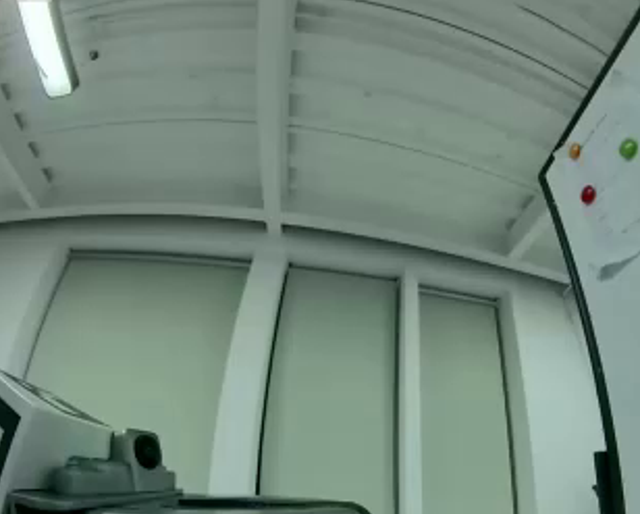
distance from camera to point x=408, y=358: 1.73 metres.
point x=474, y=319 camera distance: 1.99 metres.
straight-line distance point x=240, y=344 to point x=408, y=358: 0.96 metres.
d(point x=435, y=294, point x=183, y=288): 1.67 metres.
